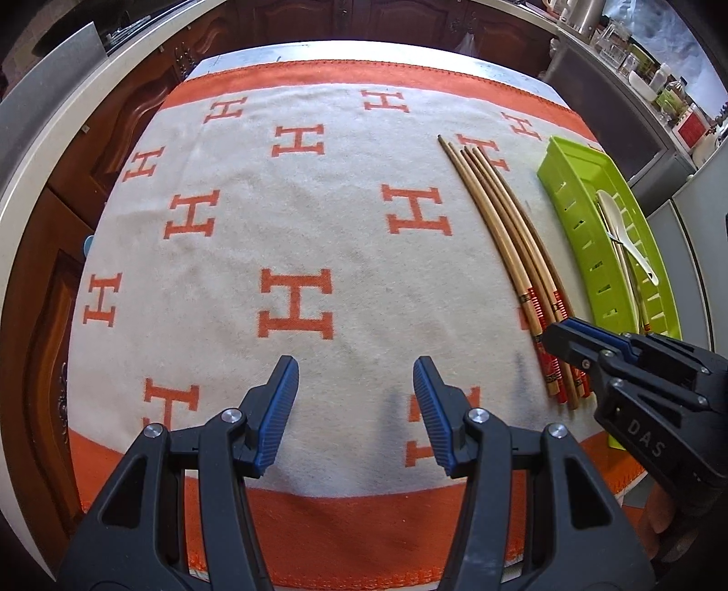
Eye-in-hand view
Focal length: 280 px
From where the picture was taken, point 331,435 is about 5.6 inches away.
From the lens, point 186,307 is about 6.4 inches away.
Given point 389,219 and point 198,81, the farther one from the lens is point 198,81.
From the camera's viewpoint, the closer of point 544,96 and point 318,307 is point 318,307.
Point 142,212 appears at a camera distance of 7.4 inches.
